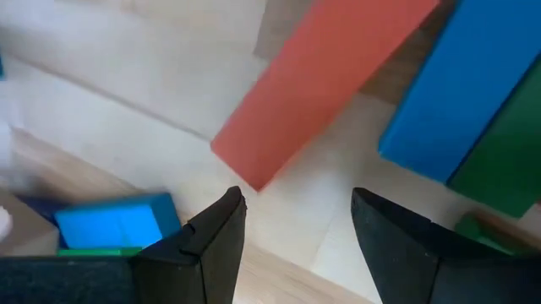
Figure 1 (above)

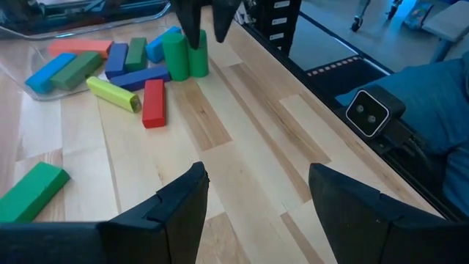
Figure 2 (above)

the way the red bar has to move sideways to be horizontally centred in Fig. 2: right.
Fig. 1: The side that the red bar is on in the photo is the right.
